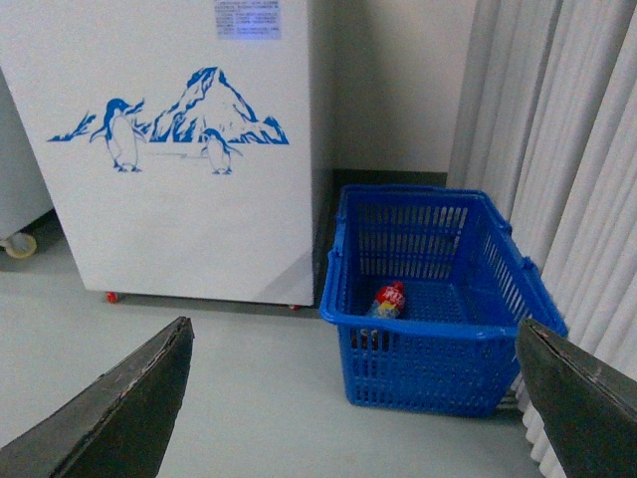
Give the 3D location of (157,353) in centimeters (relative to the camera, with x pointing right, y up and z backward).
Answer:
(-3.4, -2.3, -8.4)

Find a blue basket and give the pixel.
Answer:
(438,345)

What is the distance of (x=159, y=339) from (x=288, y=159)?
0.629 meters

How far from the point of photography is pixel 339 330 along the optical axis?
0.606m

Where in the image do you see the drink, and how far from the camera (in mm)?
(386, 301), 863 mm

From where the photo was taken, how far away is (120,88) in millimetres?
646

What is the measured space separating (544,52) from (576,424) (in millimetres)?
680

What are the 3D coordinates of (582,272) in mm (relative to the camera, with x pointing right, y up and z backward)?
(343, -37, -511)

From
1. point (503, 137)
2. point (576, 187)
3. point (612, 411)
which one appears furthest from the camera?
point (503, 137)

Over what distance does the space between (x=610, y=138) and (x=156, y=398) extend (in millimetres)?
552

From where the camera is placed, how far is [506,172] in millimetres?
764

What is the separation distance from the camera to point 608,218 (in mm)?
459

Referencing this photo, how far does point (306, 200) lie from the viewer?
0.735 meters

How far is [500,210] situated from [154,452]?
2.692ft

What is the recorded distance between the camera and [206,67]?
616mm

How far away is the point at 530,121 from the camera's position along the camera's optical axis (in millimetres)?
664

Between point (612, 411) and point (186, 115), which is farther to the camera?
point (186, 115)

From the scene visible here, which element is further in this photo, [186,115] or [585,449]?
[186,115]

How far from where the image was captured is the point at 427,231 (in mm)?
926
